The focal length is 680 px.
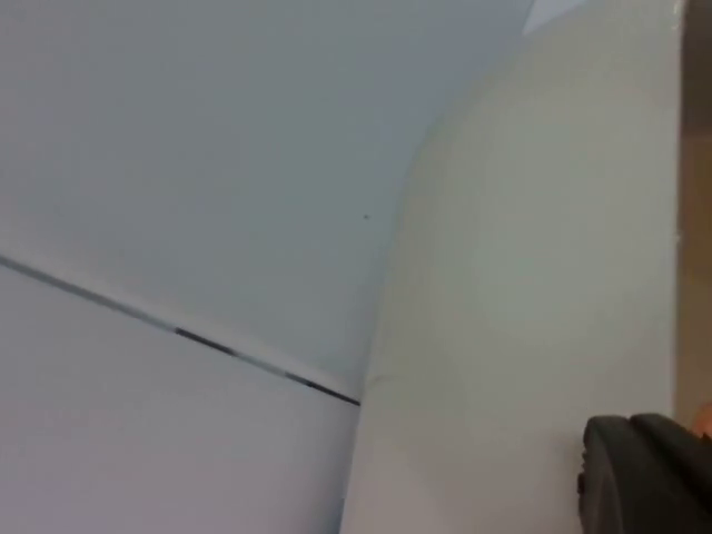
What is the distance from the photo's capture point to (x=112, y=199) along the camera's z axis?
0.31 meters

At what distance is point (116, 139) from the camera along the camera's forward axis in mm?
302

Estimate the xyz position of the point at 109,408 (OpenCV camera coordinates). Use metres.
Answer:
(-0.122, 0.063, 0.335)

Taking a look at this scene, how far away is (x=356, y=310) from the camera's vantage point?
47.1 centimetres

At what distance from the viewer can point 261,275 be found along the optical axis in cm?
39.3

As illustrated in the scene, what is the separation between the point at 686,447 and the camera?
0.10m

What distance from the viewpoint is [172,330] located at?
353mm

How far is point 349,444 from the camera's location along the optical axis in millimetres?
503

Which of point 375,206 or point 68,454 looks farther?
point 375,206

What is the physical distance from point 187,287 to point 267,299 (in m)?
0.06

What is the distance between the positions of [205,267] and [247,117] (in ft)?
0.27

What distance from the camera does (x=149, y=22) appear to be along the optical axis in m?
0.30

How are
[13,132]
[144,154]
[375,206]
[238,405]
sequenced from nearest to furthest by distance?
[13,132] → [144,154] → [238,405] → [375,206]

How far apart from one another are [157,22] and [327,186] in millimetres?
146

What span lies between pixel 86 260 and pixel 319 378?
193 millimetres

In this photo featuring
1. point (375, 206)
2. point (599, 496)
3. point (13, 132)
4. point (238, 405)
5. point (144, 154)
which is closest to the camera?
point (599, 496)

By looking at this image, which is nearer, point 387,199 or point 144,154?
point 144,154

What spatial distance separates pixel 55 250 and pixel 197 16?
12.5cm

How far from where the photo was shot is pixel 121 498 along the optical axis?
35.3cm

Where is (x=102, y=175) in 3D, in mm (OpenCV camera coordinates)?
(-113, -46, 302)

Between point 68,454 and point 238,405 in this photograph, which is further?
point 238,405

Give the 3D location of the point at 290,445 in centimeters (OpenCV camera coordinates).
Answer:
(-4.6, 11.0, 45.0)
